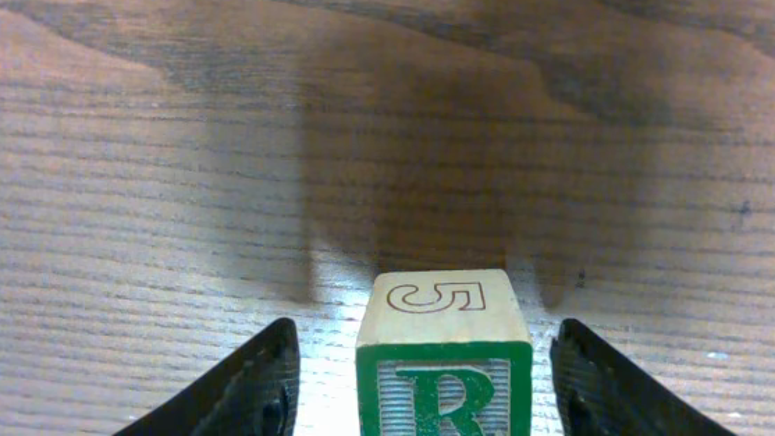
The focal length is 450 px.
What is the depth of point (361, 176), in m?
0.10
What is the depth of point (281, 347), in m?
0.08
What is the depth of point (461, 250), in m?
0.10
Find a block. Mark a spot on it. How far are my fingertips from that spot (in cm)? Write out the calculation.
Where the fingertips would meet: pixel (417, 346), depth ≈ 9.5 cm
Block: pixel (444, 346), depth ≈ 7.6 cm
Ahead = object depth − fingertip depth = 7.6 − 9.5 = -1.9 cm
Right of the fingertips ≈ 0.5 cm
Down from the fingertips ≈ -0.7 cm
Straight-line distance = √(ahead² + right² + down²) = √((-1.9)² + 0.5² + (-0.7)²) = 2.1 cm
